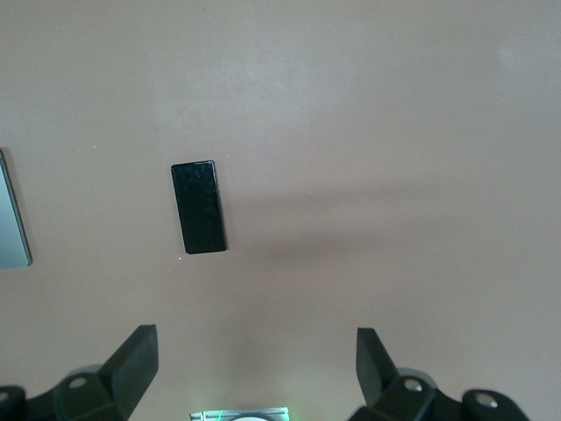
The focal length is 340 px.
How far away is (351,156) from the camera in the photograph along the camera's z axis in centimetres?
55.9

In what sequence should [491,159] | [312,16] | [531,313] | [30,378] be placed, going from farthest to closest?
[30,378], [531,313], [491,159], [312,16]

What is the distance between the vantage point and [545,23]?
509 millimetres

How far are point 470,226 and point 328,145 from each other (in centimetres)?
28.5

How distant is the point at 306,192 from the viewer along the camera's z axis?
1.884 feet

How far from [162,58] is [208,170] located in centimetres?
18.7

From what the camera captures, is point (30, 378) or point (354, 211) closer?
point (354, 211)

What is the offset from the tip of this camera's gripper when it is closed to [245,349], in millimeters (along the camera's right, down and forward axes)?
(-59, 202, 480)

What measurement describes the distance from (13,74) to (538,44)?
82.2 centimetres

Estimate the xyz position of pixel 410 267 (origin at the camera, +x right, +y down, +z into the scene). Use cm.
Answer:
(22.8, 10.0, 60.2)

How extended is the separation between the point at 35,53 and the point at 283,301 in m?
0.574

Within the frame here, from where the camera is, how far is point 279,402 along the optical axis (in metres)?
0.671

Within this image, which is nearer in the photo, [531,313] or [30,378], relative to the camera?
[531,313]

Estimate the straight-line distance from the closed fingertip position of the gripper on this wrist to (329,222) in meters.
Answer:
0.433

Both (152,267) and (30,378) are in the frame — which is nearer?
(152,267)

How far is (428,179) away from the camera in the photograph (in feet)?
1.855

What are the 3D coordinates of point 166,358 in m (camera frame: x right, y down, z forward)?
(-0.225, 0.283, 0.651)

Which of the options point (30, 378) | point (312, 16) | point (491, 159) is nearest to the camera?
point (312, 16)

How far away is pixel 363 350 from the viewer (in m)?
0.135

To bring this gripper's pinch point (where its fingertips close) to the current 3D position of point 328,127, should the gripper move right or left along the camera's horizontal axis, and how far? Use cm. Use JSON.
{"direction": "right", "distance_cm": 8.4}

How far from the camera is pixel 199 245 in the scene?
1.939 feet

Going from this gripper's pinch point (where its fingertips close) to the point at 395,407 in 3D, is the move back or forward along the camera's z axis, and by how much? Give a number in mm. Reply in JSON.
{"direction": "back", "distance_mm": 69}

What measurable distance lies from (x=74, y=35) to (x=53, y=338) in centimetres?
54.5

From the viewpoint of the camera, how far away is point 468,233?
0.586 meters

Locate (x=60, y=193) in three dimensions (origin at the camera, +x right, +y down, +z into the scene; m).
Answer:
(-0.382, -0.032, 0.579)

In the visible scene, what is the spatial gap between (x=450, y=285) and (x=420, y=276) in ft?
0.191

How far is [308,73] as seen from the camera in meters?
0.530
